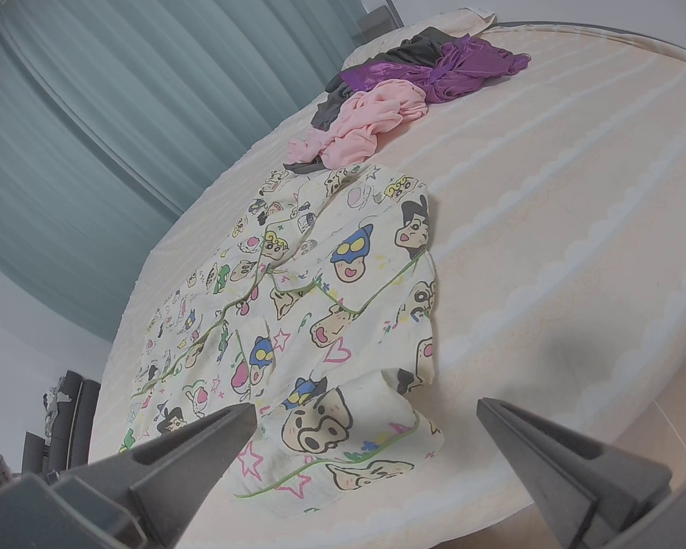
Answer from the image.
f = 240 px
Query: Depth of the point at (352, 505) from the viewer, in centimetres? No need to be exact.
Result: 11cm
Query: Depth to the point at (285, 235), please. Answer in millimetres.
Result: 327mm
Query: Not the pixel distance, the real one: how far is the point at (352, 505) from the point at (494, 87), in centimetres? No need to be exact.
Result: 56cm
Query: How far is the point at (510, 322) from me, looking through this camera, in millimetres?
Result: 132mm
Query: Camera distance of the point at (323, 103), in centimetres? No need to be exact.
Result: 44cm
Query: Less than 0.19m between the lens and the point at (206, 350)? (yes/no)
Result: no
